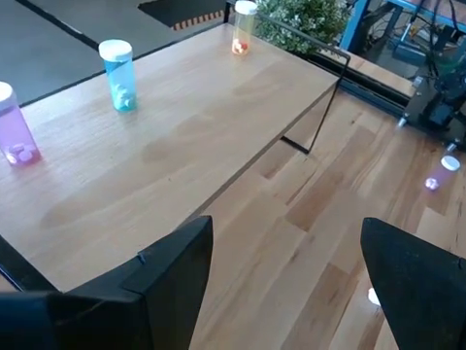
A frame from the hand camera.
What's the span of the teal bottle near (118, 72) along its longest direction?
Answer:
6.6 centimetres
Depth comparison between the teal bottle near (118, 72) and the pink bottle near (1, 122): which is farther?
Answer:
The teal bottle
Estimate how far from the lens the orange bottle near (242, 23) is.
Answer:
39.9 centimetres
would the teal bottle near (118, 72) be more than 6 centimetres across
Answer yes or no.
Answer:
No
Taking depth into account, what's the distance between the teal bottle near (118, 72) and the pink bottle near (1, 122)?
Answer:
10.0 centimetres
